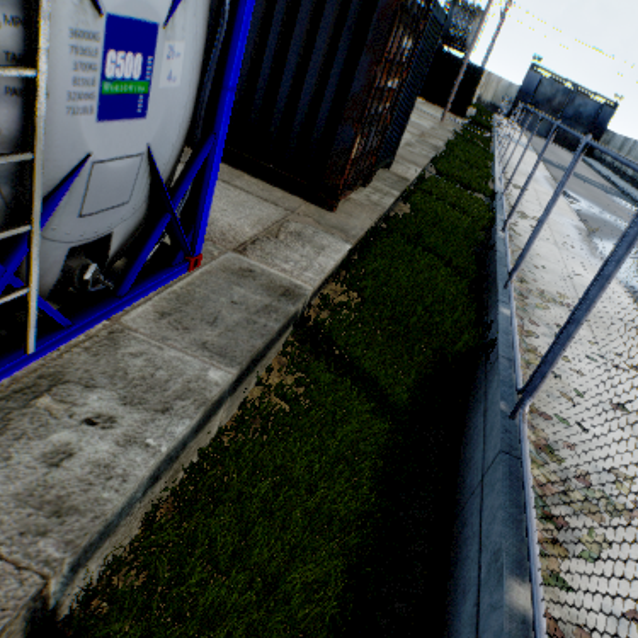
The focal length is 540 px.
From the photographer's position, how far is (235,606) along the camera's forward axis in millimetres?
3040

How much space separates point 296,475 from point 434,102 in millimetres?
37996

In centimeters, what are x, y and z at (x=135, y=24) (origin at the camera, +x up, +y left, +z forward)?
(147, 92, 319)

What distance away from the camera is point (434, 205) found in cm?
1141

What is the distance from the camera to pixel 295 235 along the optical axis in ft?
22.5

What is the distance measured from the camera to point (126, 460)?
2.93 metres

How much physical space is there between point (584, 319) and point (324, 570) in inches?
107

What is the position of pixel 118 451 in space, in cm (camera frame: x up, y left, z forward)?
(-73, 107, 296)

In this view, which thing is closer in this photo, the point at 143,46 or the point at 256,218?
the point at 143,46

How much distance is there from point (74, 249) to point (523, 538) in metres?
3.52

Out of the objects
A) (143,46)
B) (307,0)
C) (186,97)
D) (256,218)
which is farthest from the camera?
(307,0)

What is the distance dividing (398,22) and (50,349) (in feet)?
20.7

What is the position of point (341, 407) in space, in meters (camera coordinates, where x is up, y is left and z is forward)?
(-0.85, -0.22, 5.05)

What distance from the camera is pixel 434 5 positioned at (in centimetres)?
950

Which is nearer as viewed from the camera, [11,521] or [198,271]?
[11,521]

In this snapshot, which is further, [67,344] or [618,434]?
[618,434]

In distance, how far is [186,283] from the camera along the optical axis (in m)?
4.89

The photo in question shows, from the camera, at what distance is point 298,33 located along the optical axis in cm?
761

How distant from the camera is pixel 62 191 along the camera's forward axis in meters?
3.12

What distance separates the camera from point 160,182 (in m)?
4.06

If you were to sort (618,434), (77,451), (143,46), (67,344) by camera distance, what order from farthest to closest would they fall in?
(618,434), (67,344), (143,46), (77,451)

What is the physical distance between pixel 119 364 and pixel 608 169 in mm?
65825

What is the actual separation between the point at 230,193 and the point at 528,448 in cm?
507
